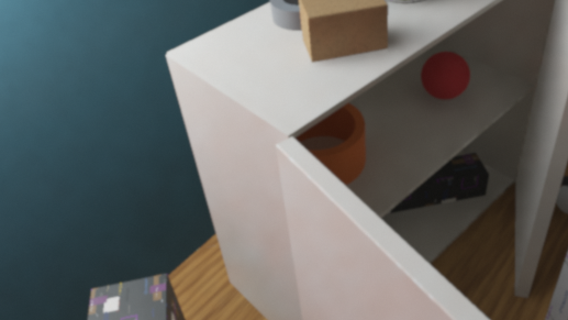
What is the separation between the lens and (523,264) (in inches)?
23.71

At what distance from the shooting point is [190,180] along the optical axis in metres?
1.079

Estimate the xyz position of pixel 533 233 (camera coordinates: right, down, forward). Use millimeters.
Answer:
(255, 75, 566)

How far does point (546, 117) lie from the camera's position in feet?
1.803

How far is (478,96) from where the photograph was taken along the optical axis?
0.651 m

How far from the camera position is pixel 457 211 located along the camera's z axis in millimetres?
737

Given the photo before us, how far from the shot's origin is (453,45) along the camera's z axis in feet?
2.364

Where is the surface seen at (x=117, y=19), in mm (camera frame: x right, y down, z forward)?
(-244, -206, 810)

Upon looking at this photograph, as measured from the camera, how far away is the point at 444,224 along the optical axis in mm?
723

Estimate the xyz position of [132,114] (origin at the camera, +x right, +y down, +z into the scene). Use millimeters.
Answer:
(-245, -74, 906)

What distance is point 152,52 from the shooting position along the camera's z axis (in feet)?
2.896

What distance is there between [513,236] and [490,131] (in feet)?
0.475

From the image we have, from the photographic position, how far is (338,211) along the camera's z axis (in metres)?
0.336
